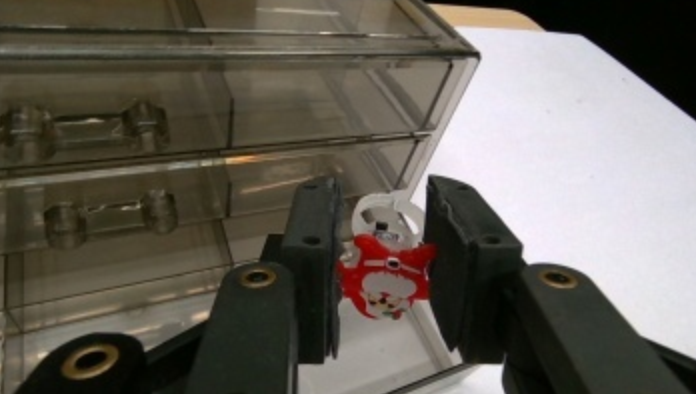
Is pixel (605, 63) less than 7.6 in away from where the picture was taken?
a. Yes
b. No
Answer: b
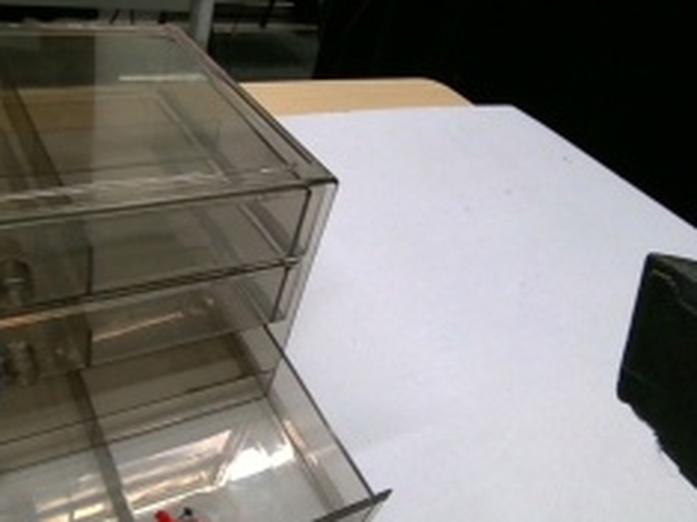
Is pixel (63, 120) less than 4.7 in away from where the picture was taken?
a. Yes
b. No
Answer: b
